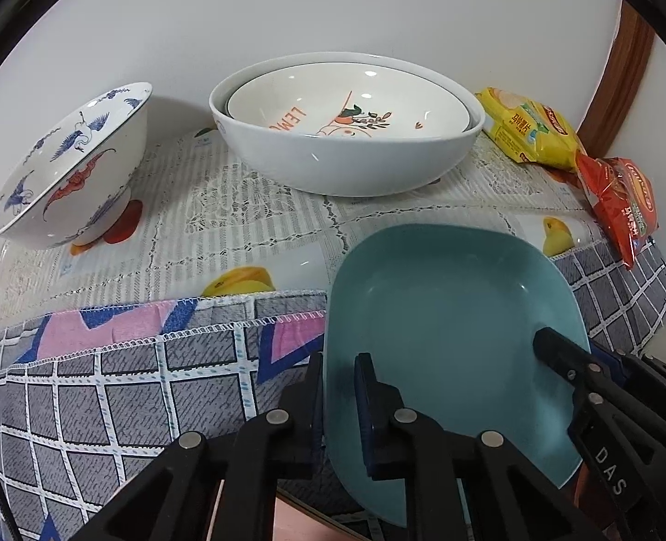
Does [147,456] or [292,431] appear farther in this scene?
[147,456]

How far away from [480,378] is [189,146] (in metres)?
0.30

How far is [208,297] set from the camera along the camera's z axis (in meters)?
0.14

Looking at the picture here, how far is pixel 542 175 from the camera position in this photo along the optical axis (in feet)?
0.80

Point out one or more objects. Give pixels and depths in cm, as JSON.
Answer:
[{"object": "nested bowls", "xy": [348, 122], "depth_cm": 23.2}, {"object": "teal plate", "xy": [441, 320], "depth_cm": 14.0}]

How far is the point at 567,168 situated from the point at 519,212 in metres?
0.17

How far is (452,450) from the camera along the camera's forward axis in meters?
0.06

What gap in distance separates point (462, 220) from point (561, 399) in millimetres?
132

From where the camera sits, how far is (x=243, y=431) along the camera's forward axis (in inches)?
2.60

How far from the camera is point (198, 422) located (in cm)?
10.7

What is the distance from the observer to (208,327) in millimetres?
125

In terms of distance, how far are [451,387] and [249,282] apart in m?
0.12

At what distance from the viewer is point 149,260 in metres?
0.16

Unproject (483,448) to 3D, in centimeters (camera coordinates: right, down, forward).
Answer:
(4.0, 4.7, 5.7)

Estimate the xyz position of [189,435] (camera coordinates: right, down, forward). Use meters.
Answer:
(-0.041, 0.045, 0.063)

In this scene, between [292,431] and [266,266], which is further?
[266,266]

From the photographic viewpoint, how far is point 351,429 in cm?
10.5

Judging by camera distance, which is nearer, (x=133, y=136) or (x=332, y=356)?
(x=332, y=356)
